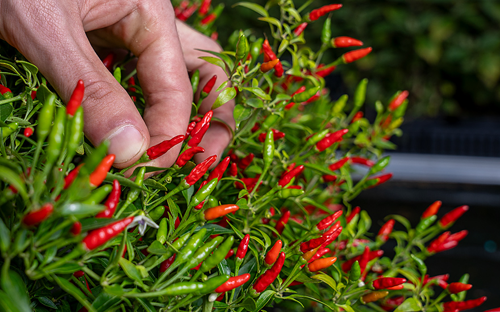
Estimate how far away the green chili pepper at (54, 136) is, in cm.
40.0
